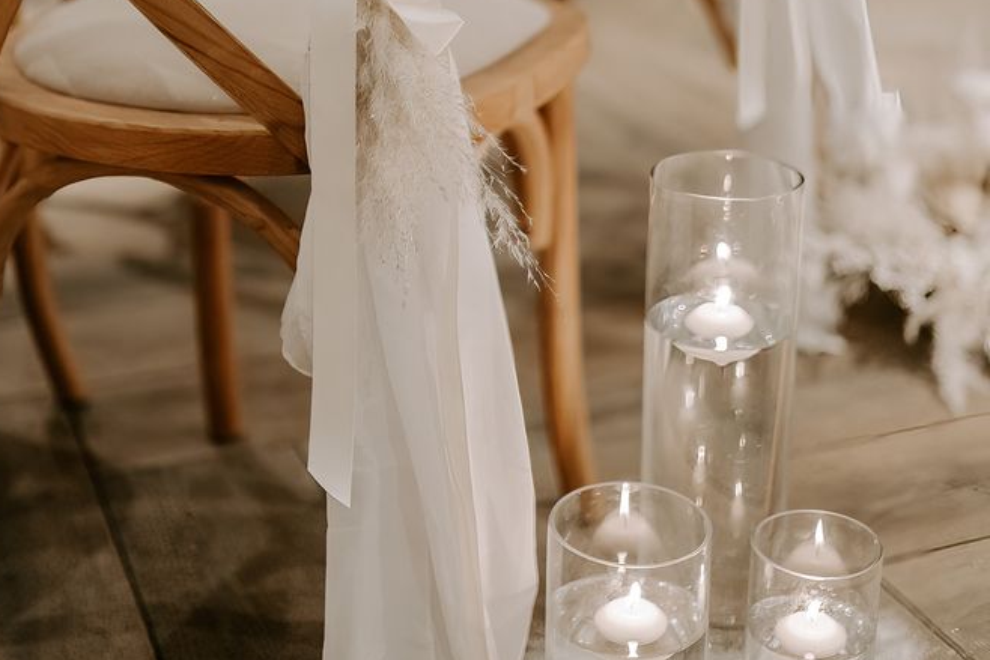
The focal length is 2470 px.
distance from camera to the white ribbon bow at [343, 163]?
[a] 1.59 metres [b] 0.52 metres [c] 0.30 metres [d] 0.91 metres
a
